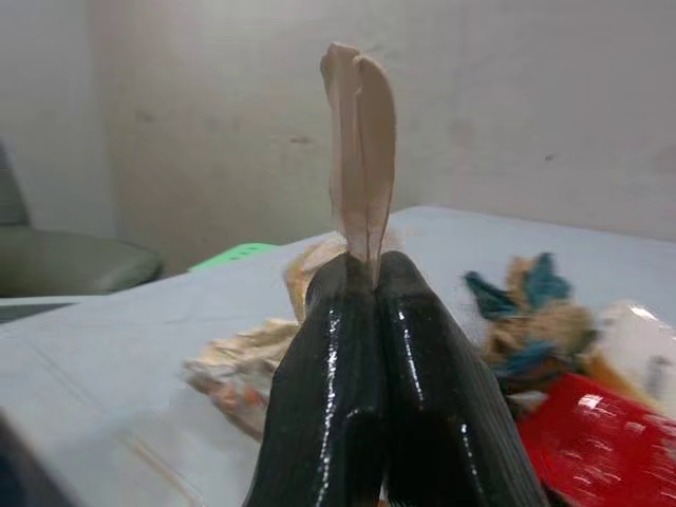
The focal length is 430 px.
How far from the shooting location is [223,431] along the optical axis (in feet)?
0.761

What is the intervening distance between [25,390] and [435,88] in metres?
0.802

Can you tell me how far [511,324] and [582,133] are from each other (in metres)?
0.649

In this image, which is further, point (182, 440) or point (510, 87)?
point (510, 87)

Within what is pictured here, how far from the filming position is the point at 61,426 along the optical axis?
9.19 inches

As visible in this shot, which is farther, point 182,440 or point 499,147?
point 499,147

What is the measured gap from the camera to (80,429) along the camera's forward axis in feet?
0.758

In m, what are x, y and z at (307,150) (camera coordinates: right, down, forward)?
(-0.072, -0.231, 1.003)

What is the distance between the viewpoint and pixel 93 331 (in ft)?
1.102

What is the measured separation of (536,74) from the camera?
0.786 metres

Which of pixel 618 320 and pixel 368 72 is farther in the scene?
pixel 618 320

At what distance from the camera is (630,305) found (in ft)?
0.950

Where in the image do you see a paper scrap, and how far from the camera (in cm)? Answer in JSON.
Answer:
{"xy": [360, 149], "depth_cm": 8.4}

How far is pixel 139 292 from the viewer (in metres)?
0.411

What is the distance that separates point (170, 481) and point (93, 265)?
85.2cm

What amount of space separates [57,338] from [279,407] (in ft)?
1.101

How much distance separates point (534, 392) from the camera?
209 mm

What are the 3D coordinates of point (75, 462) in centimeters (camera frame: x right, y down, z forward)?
(-12.9, 10.4, 21.0)
